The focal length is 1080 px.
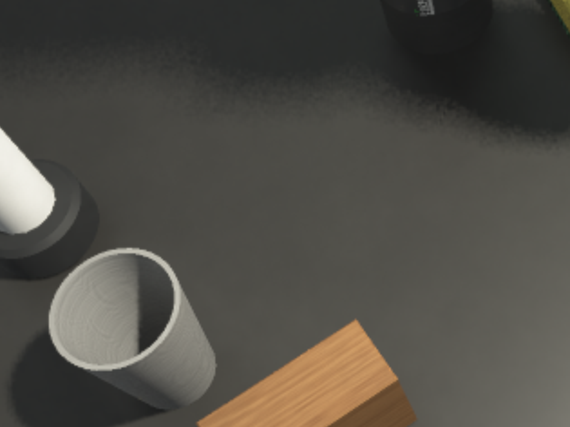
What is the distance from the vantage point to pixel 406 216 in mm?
682

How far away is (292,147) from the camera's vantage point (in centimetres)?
73.2

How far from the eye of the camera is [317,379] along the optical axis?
57.0 centimetres

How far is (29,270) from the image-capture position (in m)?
0.718

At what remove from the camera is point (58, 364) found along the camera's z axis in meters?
0.694

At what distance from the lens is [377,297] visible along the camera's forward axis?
65.8 centimetres
